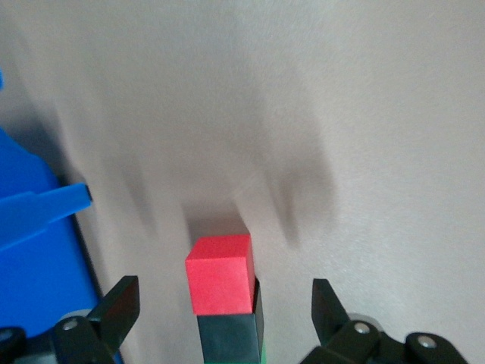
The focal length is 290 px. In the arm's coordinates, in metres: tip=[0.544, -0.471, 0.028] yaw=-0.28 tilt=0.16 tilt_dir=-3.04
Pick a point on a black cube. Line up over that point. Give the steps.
Black cube: pixel (227, 337)
Spot straight below the gripper: (226, 296)
Offset right in the picture ≈ 0.001 m
Offset up in the picture ≈ -0.021 m
Picture right, in the arm's axes = (cos(yaw), sin(yaw)) = (cos(-0.28), sin(-0.28)) = (0.961, -0.276)
Picture up, in the arm's axes = (-sin(yaw), cos(yaw)) = (0.276, 0.961)
Move = offset right × picture right + offset up × picture up = 0.001 × (0.961, -0.276) + (-0.021) × (0.276, 0.961) = (-0.005, -0.020) m
Target = tip + move = (0.544, -0.471) + (-0.005, -0.020) = (0.539, -0.491) m
Distance to move = √((-0.005)² + (-0.020)²) = 0.021 m
Lined up before the move (within 0.02 m)? 0.021 ≥ 0.02, so no
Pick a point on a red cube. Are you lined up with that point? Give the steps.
Red cube: pixel (220, 273)
Spot straight below the gripper: (226, 296)
Offset right in the picture ≈ -0.002 m
Offset up in the picture ≈ 0.016 m
Picture right, in the arm's axes = (cos(yaw), sin(yaw)) = (cos(-0.28), sin(-0.28)) = (0.961, -0.276)
Picture up, in the arm's axes = (-sin(yaw), cos(yaw)) = (0.276, 0.961)
Move = offset right × picture right + offset up × picture up = -0.002 × (0.961, -0.276) + 0.016 × (0.276, 0.961) = (0.002, 0.016) m
Target = tip + move = (0.544, -0.471) + (0.002, 0.016) = (0.546, -0.455) m
Distance to move = √(0.002² + 0.016²) = 0.016 m
Lined up (within 0.02 m)? 0.016 < 0.02, so yes
